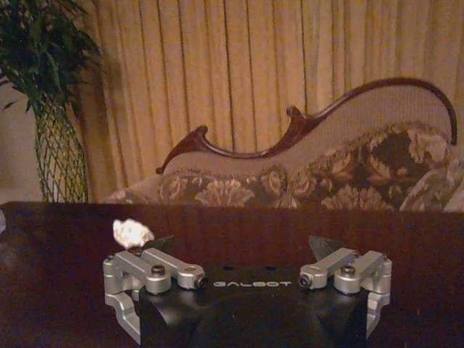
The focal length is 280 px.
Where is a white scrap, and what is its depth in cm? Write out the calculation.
Pixel: (131, 233)
Edges: (114, 234), (152, 232)
Size in pixels = sqrt((152 - 114)^2 + (234 - 232)^2) = 38 px
Real size: about 5.5 cm
Distance from the camera = focal length * real size / size in pixels = 280 * 5.5 / 38 = 40.5 cm
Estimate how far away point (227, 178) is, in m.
1.56
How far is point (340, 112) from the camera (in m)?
1.51
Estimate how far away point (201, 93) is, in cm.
221.8
